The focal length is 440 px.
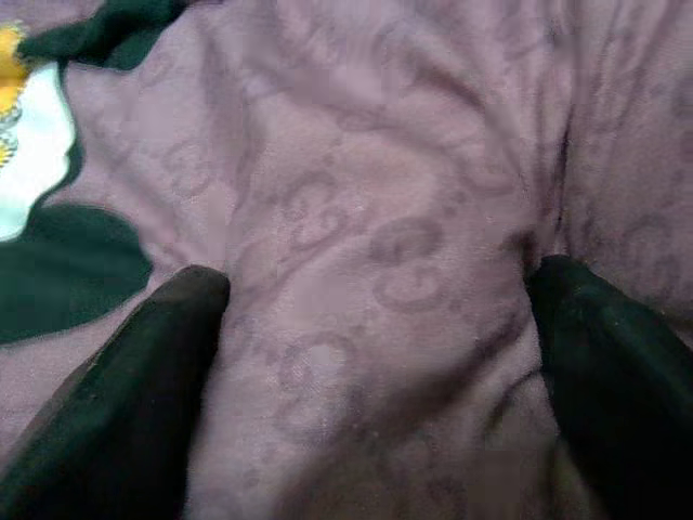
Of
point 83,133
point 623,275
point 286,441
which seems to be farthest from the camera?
point 83,133

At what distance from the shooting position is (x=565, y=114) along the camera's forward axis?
92 millimetres

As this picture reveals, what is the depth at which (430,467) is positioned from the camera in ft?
0.230

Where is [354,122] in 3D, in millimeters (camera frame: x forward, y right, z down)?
(90, 2, -27)

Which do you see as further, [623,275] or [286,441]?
[623,275]

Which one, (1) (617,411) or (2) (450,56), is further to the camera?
(2) (450,56)

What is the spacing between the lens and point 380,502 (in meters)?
0.068

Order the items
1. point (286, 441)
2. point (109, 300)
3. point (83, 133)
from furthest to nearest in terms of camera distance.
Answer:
point (83, 133) > point (109, 300) > point (286, 441)

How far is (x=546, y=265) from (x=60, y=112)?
0.147 meters

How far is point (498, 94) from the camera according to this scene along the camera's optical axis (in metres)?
0.092

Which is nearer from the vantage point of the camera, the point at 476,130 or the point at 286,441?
the point at 286,441

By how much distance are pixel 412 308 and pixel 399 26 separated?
65 millimetres

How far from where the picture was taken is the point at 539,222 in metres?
0.095

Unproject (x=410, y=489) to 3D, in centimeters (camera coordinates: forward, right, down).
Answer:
(6.9, 1.0, 3.6)

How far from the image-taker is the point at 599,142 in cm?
8.8

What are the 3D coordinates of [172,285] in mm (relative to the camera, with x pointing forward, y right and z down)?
(80, -31, 5)

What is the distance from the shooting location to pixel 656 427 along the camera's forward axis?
0.062 m

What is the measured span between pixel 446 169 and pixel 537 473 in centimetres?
5.5

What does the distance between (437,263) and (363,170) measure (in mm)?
22

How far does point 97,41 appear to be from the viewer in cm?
14.1

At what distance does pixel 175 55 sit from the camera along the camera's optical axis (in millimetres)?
130

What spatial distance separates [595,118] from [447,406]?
64 mm

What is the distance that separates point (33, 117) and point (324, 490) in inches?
5.82
